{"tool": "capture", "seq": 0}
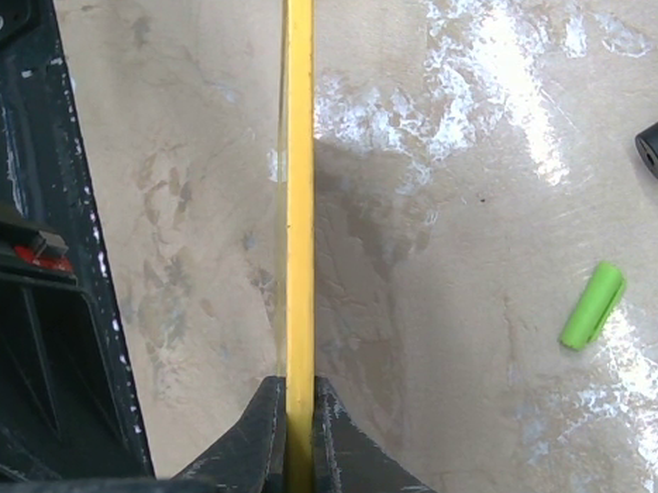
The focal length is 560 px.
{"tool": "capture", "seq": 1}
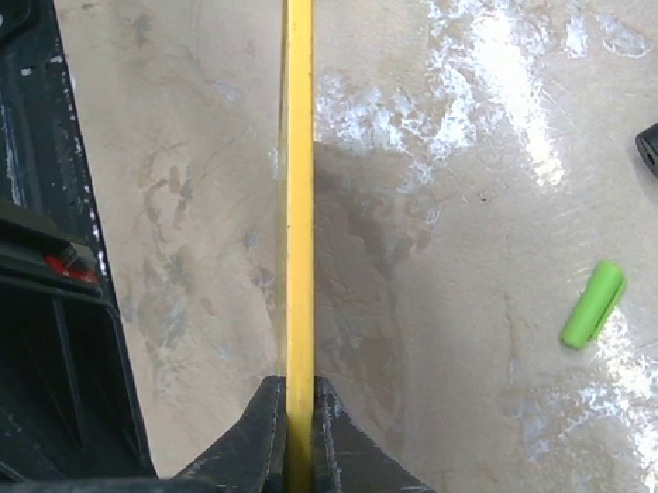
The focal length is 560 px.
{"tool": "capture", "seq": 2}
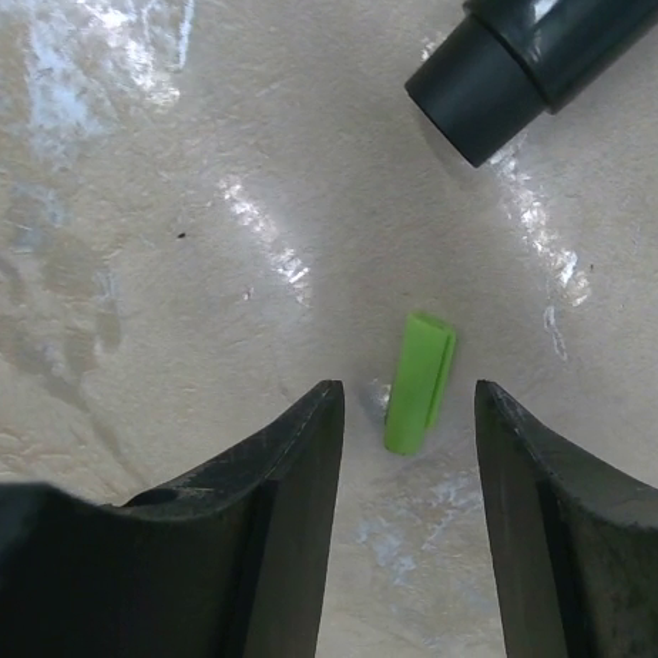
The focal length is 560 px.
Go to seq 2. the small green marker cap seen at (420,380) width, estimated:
0.014 meters
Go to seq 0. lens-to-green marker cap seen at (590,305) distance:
0.255 meters
